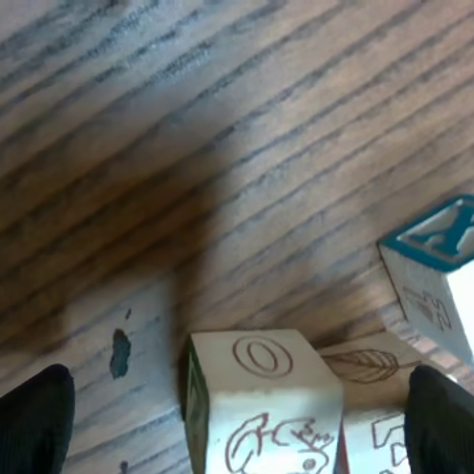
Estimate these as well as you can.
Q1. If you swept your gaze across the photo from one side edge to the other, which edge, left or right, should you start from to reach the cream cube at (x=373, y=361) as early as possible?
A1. right

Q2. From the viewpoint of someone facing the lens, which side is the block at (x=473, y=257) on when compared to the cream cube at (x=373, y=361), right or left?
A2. left

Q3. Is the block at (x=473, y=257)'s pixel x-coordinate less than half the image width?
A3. no

